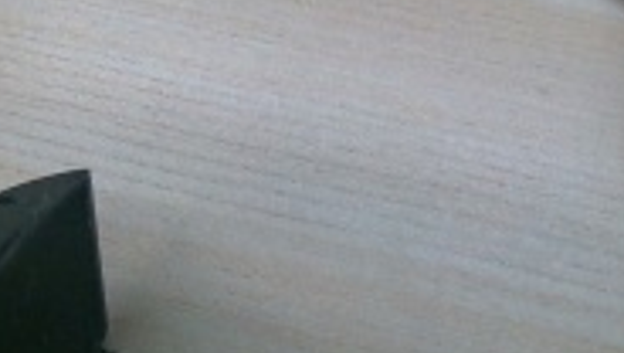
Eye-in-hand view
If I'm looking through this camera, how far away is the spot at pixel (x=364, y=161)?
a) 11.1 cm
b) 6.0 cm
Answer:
a
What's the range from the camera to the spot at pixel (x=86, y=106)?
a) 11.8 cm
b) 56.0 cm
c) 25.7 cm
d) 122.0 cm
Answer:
a
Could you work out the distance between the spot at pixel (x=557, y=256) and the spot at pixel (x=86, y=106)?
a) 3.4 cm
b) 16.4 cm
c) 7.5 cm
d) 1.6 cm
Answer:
c
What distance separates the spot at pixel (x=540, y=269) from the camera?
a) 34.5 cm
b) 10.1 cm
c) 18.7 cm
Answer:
b
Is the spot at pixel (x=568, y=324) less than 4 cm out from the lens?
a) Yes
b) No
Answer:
b
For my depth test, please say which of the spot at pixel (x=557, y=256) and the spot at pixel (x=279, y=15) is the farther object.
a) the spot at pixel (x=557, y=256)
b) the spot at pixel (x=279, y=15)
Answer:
b
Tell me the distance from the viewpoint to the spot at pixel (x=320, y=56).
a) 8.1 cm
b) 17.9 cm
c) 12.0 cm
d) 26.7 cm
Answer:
c
